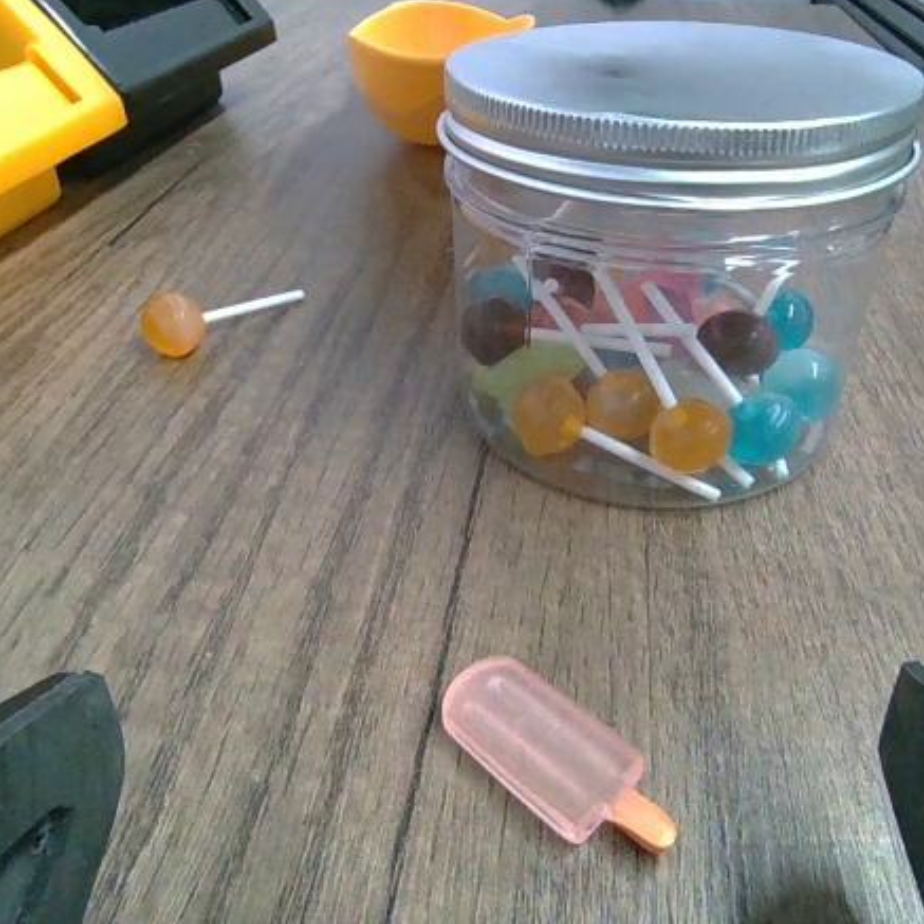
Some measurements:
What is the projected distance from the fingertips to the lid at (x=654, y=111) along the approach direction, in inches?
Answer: Approx. 2.1 inches
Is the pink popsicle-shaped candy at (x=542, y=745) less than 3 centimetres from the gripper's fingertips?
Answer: Yes
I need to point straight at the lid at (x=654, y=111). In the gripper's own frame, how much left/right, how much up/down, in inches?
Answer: 0.8 inches right, 2.5 inches up
